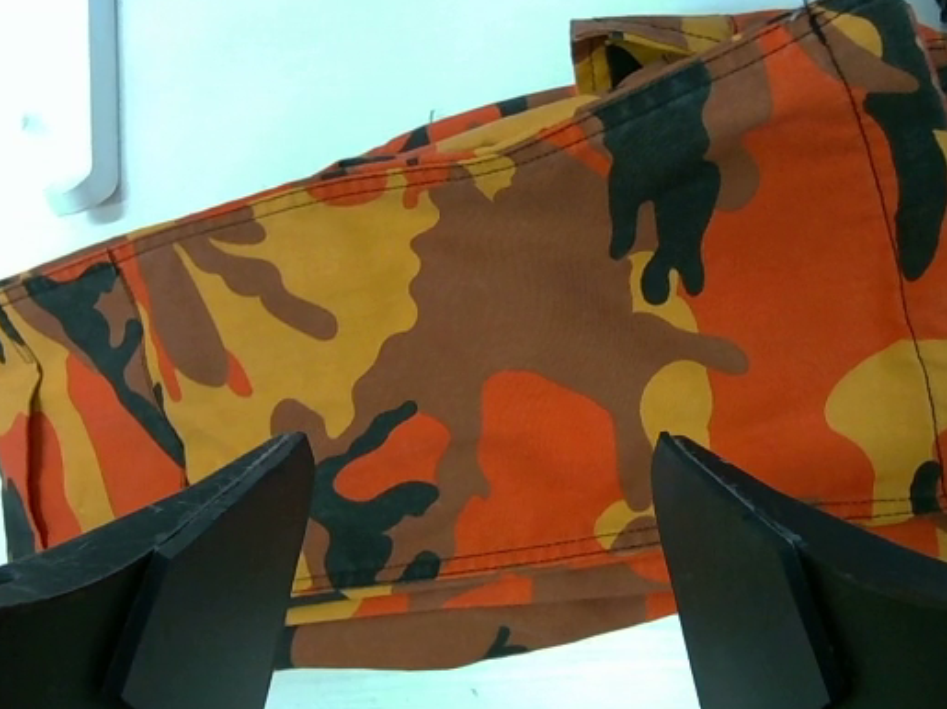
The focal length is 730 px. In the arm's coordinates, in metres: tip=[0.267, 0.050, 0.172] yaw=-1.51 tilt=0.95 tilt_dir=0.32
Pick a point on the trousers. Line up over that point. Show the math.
Trousers: at (523, 278)
Where the gripper would land: (609, 415)
Error right in the picture ≈ -0.035 m
Error up in the picture ≈ 0.056 m
Picture right, in the arm's axes = (cos(yaw), sin(yaw)) = (cos(-1.51), sin(-1.51)) = (0.061, -0.998)
Picture up, in the arm's axes = (-sin(yaw), cos(yaw)) = (0.998, 0.061)
Move = error right × picture right + error up × picture up = -0.035 × (0.061, -0.998) + 0.056 × (0.998, 0.061) = (0.054, 0.038) m
Goal = tip + move = (0.267, 0.050) + (0.054, 0.038) = (0.321, 0.088) m
Distance to move = √(0.054² + 0.038²) = 0.066 m
Lined up to begin with (within 0.02 m)? 0.066 ≥ 0.02, so no
